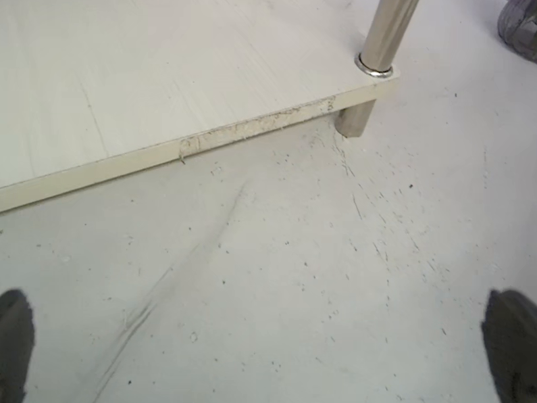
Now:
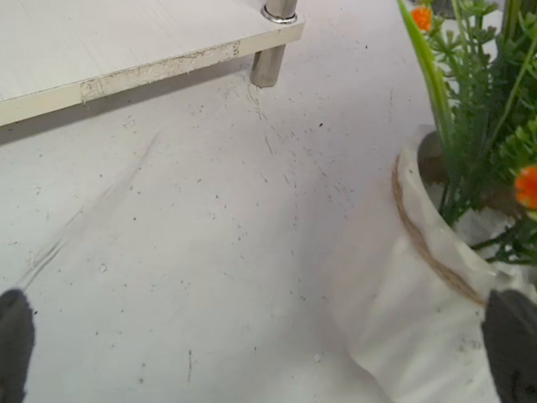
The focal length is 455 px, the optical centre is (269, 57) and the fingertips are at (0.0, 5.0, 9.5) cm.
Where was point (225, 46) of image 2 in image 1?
[320, 102]
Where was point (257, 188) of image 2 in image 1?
[346, 257]
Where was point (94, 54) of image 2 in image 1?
[192, 106]
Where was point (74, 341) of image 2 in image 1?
out of view
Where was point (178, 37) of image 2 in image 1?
[273, 89]
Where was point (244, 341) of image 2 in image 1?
out of view
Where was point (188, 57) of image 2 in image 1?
[283, 113]
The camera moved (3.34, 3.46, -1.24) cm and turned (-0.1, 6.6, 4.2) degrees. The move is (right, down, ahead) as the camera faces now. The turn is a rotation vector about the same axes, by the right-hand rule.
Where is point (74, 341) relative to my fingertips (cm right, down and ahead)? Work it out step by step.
Same point in image 1: out of view, so can't triangulate
Depth ≈ 21.7 cm
Right of the camera ≈ -9.3 cm
Down from the camera ≈ 12.7 cm
From the fingertips = (right, down, depth) - fingertips = (-9.3, 12.7, 21.7) - (0.0, 5.0, 9.5) = (-9.3, 7.7, 12.2) cm
Between the fingers? no
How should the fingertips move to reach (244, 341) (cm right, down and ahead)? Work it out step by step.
Same point in image 1: out of view, so can't triangulate
Depth ≈ 23.3 cm
Right of the camera ≈ -1.3 cm
Down from the camera ≈ 13.6 cm
From the fingertips = (right, down, depth) - fingertips = (-1.3, 13.6, 23.3) - (0.0, 5.0, 9.5) = (-1.3, 8.6, 13.8) cm
Between the fingers? no
